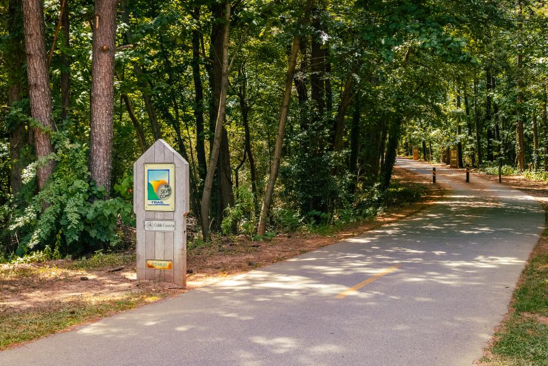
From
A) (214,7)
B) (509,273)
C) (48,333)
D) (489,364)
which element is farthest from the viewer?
(214,7)

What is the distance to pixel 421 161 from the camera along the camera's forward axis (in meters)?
74.7

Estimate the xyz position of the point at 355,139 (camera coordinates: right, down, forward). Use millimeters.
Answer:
(4067, -2160, 25047)

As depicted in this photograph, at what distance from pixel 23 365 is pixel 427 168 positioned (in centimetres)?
5112

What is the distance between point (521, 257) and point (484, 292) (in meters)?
3.55

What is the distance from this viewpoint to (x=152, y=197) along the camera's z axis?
8.55m

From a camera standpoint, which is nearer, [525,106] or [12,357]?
[12,357]

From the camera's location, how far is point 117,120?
25062 millimetres

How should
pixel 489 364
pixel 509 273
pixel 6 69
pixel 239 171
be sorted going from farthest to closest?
pixel 239 171 > pixel 6 69 > pixel 509 273 > pixel 489 364

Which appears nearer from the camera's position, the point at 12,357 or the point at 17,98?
the point at 12,357

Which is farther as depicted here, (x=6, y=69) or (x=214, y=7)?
(x=214, y=7)

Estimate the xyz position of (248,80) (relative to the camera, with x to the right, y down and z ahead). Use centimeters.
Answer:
(-144, -568, 2783)

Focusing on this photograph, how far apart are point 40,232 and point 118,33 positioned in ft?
24.2

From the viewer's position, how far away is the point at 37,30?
11.9 meters

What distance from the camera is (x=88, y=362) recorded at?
5117 mm

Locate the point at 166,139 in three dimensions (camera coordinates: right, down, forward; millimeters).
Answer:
(-6623, -2697, 30844)

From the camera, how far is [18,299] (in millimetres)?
7895

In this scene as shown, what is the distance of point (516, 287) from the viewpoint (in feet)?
27.6

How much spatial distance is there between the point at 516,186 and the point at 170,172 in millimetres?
28604

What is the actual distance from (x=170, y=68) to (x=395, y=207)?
1198 centimetres

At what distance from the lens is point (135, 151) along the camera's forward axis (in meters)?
29.4

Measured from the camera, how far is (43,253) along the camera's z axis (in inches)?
442

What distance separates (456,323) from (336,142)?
14.2 meters
